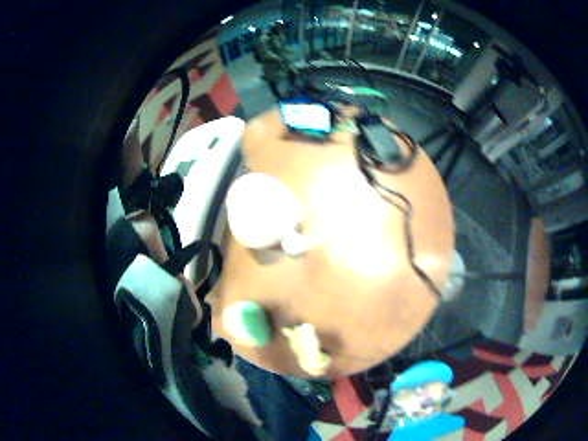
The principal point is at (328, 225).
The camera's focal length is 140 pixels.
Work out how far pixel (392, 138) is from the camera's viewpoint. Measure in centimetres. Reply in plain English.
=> Close to 27.8 centimetres.
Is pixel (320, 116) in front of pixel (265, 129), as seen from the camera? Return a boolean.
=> true
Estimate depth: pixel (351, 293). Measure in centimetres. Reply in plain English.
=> Close to 25.2 centimetres.
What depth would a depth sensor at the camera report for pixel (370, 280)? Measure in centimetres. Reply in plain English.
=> Around 25.4 centimetres.
